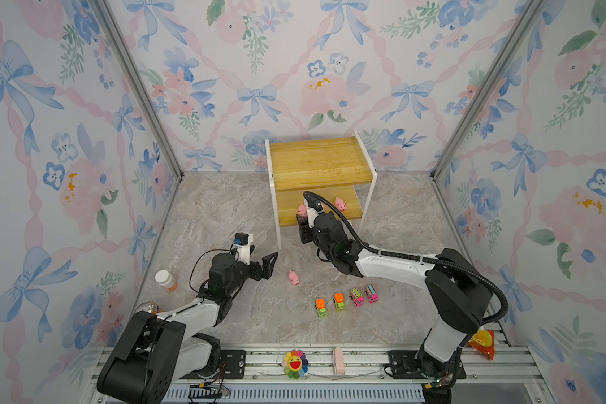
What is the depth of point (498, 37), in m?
0.82
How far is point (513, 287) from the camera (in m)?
0.83
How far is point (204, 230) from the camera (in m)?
1.04
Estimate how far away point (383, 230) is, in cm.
103.9
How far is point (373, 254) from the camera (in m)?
0.61
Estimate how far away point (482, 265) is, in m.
0.97
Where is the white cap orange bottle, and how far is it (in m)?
(163, 278), 0.836 m
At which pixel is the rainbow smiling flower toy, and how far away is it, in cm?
(295, 363), 74.9 cm
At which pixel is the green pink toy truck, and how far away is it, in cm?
(357, 297), 84.8 cm
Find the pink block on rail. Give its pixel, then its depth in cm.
(338, 353), 75.1 cm
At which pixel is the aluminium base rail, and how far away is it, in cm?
(275, 375), 74.4 cm
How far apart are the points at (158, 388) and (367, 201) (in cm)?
65.4
